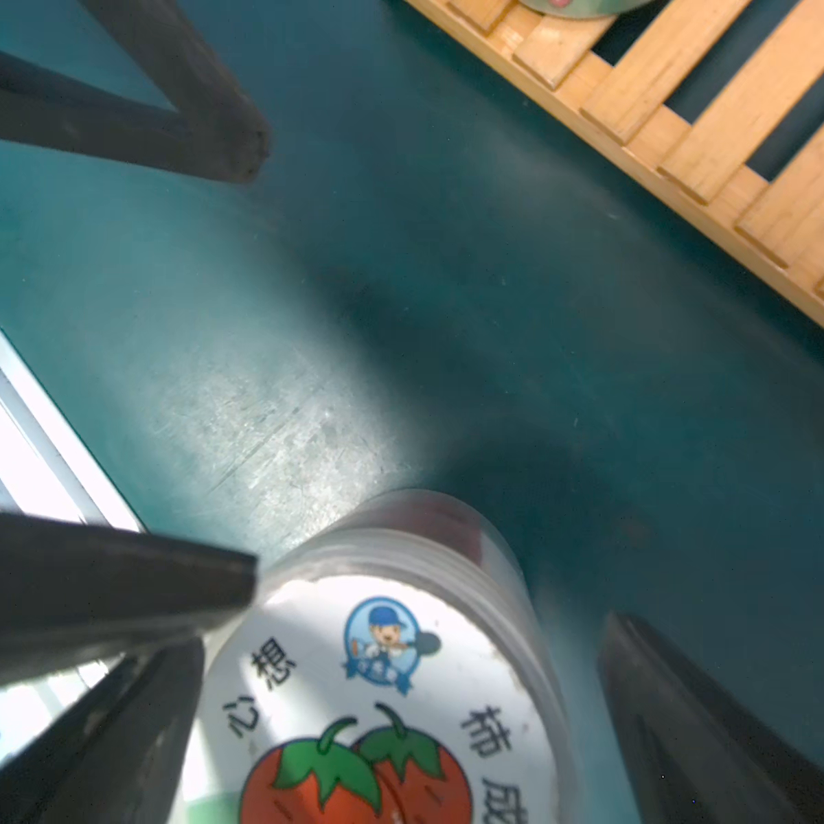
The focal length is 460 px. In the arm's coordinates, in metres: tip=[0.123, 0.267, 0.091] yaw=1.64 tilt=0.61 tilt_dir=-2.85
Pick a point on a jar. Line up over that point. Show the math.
Jar: at (380, 712)
Where the gripper would land: (399, 650)
Gap right in the picture ≈ -0.002 m
Gap up in the picture ≈ -0.007 m
Picture right, in the arm's axes = (cos(yaw), sin(yaw)) = (cos(1.64), sin(1.64)) = (-0.069, 0.998)
Picture up, in the arm's axes = (-sin(yaw), cos(yaw)) = (-0.998, -0.069)
Move = gap right × picture right + gap up × picture up = -0.002 × (-0.069, 0.998) + (-0.007) × (-0.998, -0.069) = (0.007, -0.002) m
Target = tip + move = (0.123, 0.267) + (0.007, -0.002) = (0.130, 0.265) m
Length of the move = √(0.007² + (-0.002)²) = 0.007 m
Lined up before the move (within 0.02 m)? 0.007 < 0.02, so yes
